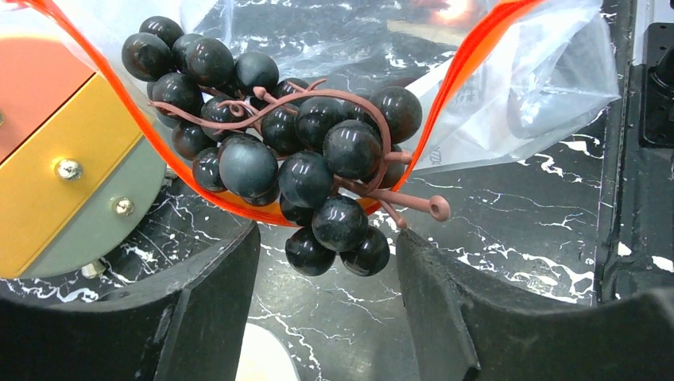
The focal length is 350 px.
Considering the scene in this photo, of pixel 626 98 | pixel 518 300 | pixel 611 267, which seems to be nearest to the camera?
pixel 518 300

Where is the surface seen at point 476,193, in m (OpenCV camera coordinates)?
(0.157, -0.001, 0.370)

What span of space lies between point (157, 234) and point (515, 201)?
42.3 centimetres

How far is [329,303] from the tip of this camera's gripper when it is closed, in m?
0.215

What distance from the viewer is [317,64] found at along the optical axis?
0.542 m

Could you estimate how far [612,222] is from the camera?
0.324 metres

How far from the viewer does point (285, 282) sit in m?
0.365

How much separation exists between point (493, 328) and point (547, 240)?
1.058ft

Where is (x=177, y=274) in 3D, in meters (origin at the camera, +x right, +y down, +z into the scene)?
(-0.042, 0.022, 0.093)

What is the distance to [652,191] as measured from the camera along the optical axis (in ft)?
1.085

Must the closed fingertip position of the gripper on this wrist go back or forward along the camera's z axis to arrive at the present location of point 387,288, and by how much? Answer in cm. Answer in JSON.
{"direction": "forward", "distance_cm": 19.0}

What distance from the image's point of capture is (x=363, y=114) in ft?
0.403

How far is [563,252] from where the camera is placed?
320 millimetres

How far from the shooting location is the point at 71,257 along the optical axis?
0.365 m

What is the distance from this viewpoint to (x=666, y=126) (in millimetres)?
359

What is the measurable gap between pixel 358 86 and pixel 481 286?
451mm

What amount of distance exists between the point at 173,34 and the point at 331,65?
41.2 centimetres

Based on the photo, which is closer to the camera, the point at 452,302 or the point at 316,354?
the point at 452,302

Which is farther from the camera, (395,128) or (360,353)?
(360,353)

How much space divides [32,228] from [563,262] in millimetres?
500

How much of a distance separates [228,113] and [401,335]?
0.263 meters

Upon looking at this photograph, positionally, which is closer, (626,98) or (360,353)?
(360,353)

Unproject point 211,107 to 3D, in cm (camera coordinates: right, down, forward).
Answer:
(-4.8, -3.4, 13.6)

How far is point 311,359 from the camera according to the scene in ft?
1.051

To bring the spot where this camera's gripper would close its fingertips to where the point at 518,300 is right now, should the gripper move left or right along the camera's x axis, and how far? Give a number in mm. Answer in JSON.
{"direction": "right", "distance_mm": 42}

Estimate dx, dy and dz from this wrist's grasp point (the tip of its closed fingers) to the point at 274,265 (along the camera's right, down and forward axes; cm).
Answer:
(-6.0, 6.0, 23.0)

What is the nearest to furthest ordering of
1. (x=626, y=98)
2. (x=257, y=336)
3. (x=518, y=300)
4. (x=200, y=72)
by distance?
1. (x=518, y=300)
2. (x=200, y=72)
3. (x=257, y=336)
4. (x=626, y=98)
